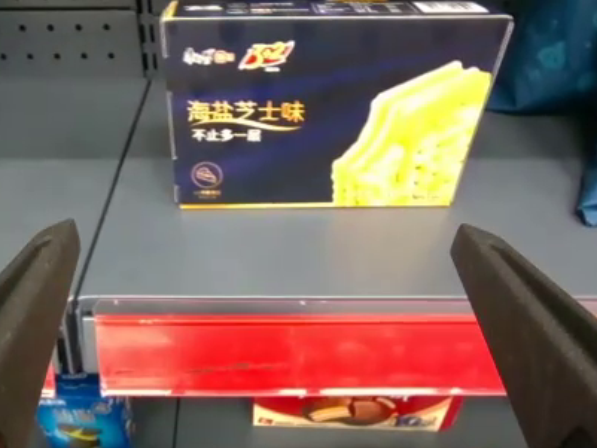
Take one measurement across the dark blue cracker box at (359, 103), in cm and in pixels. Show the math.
Actual size ≈ 16.4 cm
Edge pixels: (169, 105), (485, 102)
Size in the image = √((485 - 169)² + (105 - 102)²) = 316 px
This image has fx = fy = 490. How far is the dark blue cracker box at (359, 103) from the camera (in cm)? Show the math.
Depth = focal length × actual size / size in the image = 490 × 16.4 / 316 = 25.4 cm
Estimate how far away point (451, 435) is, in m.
0.628
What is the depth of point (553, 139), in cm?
36.1
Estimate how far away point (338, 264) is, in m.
0.254
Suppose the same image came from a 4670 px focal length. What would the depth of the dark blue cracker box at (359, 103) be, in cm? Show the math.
Depth = focal length × actual size / size in the image = 4670 × 16.4 / 316 = 242.4 cm
